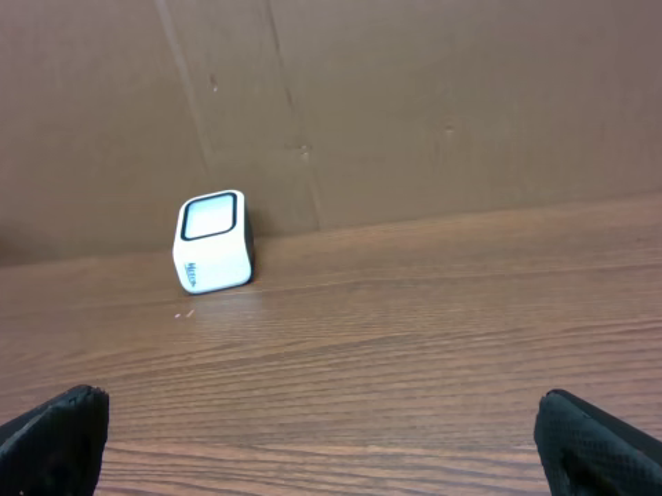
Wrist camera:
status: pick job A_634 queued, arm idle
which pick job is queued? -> the queued pick job is A_634.
How far into the scene is the wall at 440,95, counting from the camera? -> 543 mm
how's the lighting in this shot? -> fairly dim but even
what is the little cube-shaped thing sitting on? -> it's sitting on a wood-grain surface.
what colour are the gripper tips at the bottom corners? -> black
